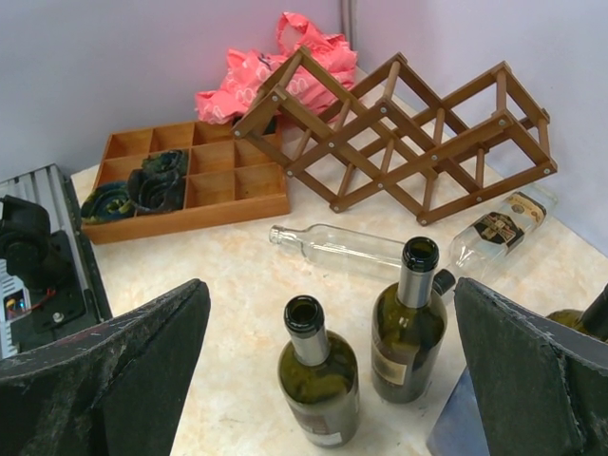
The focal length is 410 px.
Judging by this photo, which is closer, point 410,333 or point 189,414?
point 410,333

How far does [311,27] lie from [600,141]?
0.650 metres

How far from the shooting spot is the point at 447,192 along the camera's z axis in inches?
28.89

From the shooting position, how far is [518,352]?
3.69 inches

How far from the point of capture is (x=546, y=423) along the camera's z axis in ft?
0.263

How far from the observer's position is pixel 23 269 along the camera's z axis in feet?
2.047

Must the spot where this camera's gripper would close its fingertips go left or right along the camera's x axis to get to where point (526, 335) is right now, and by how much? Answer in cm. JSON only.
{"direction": "right", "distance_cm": 4.1}

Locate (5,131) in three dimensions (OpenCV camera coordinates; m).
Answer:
(-0.562, -0.183, 0.829)

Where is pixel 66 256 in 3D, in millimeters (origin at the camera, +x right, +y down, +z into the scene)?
(-403, 48, 737)

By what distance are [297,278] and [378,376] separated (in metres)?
0.230

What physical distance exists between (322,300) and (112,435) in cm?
54.8

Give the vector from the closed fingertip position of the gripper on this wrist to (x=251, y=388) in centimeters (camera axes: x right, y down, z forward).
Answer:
(-8.0, 19.3, 40.8)

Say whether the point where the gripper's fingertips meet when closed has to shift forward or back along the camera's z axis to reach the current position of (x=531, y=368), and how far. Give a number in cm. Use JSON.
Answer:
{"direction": "back", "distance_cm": 6.2}

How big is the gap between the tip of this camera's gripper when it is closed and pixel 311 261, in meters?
0.527

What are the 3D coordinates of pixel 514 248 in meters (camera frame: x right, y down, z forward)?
(0.318, 0.031, 0.591)

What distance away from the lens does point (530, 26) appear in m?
0.589

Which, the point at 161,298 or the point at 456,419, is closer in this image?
the point at 161,298

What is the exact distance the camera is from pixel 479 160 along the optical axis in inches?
25.68

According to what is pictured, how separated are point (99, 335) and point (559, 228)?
2.412 ft

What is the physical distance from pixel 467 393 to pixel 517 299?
34.4 centimetres

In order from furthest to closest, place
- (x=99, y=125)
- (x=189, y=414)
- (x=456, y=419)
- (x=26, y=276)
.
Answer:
(x=99, y=125) > (x=26, y=276) > (x=189, y=414) > (x=456, y=419)

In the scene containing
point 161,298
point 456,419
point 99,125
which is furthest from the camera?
point 99,125

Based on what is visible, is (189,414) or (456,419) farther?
(189,414)

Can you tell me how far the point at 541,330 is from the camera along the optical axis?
0.091 meters

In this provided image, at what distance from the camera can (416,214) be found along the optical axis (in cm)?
68.3

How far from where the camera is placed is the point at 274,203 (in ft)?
2.384

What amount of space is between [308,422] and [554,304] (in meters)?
0.412
